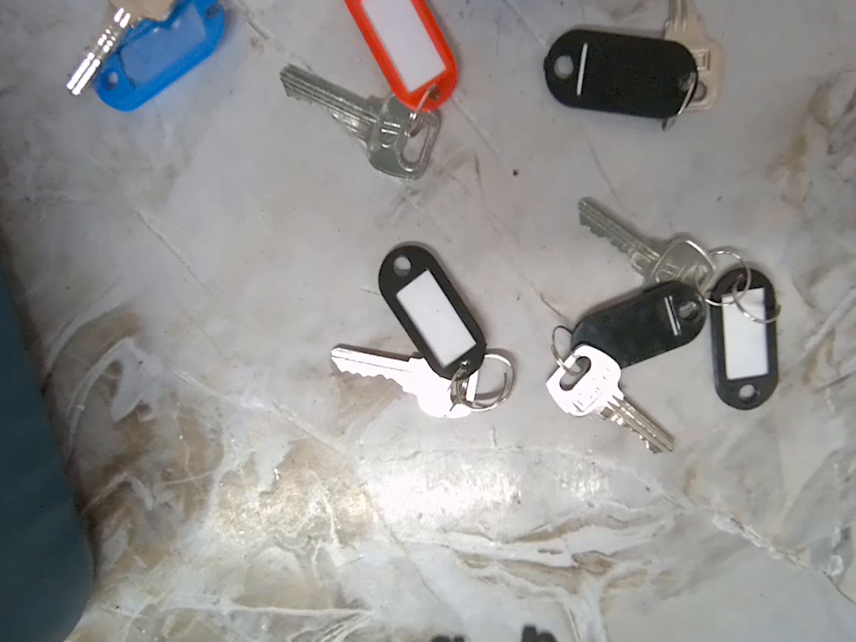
If every pixel's x is replaced by the image width minus x, which side of the black-tagged key near (612, 73) does the blue-tagged key near (161, 50) land on, right or left?
(a) left
(b) right
Answer: (b) right
Working right-to-left across the frame, which of the black-tagged key near (612, 73) and the blue-tagged key near (161, 50) gets handled last, the black-tagged key near (612, 73) or the blue-tagged key near (161, 50)?
(a) the black-tagged key
(b) the blue-tagged key
Answer: (b) the blue-tagged key
